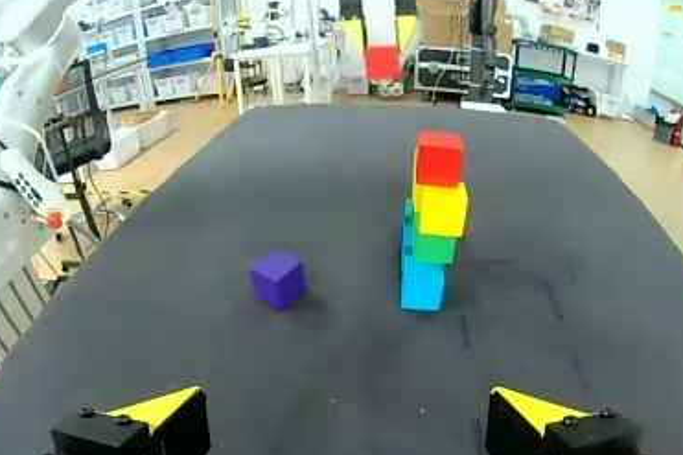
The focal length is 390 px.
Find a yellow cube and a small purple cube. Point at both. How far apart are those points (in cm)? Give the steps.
Yellow cube: at (446, 205), depth ≈ 25.6 cm
Small purple cube: at (278, 275), depth ≈ 28.2 cm
Gap in the image plane ≈ 12.7 cm
Depth gap = 28.2 − 25.6 = 2.6 cm
Straight-line distance = √(gap in the image plane² + depth gap²) = √(12.7² + 2.6²) = 13.0 cm
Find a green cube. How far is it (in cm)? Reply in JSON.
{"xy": [437, 251], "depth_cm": 27.3}
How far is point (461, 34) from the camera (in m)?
3.335
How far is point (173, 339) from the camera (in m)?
0.267
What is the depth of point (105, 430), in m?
0.060
